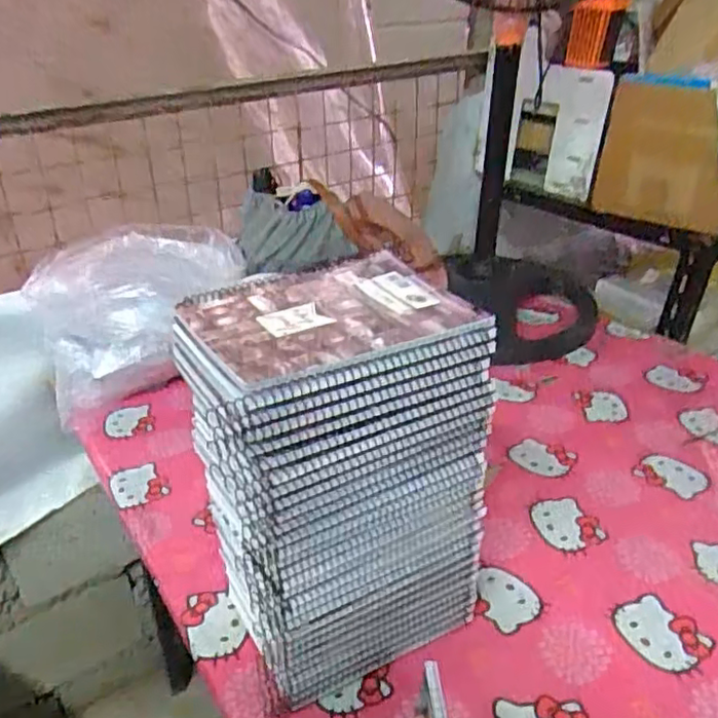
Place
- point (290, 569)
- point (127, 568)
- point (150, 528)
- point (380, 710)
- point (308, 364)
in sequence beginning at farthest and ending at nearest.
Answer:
point (127, 568) > point (150, 528) > point (380, 710) > point (290, 569) > point (308, 364)

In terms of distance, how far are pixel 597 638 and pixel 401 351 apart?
37.4 cm

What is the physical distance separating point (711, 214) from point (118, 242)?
947mm

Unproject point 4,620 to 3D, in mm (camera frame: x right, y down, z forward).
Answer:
(-596, 441, 1049)

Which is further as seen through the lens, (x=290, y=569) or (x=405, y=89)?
(x=405, y=89)

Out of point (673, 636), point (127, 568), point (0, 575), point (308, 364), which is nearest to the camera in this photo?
point (308, 364)

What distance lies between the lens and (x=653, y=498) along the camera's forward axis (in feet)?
2.632

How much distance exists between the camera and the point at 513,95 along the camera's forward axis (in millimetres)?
1149

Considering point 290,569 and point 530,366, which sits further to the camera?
point 530,366

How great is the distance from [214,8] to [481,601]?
1255 millimetres

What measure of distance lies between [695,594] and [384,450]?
0.414 metres

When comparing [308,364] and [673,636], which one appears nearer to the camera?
[308,364]

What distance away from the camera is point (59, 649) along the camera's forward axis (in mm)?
1150

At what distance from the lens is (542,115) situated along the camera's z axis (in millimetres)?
1248

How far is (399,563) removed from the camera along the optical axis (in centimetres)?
54.8

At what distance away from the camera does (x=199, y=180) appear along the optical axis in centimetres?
106.0

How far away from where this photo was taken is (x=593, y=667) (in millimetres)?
601

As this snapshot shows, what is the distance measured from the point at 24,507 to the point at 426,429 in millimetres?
790

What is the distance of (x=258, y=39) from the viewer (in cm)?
147.5

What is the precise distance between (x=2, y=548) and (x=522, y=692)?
2.725 feet

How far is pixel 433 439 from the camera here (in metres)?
0.504

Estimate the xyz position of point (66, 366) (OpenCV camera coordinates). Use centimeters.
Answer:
(-41.8, 1.1, 91.6)

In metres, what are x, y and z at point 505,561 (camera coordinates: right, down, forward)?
(0.157, 0.218, 0.711)
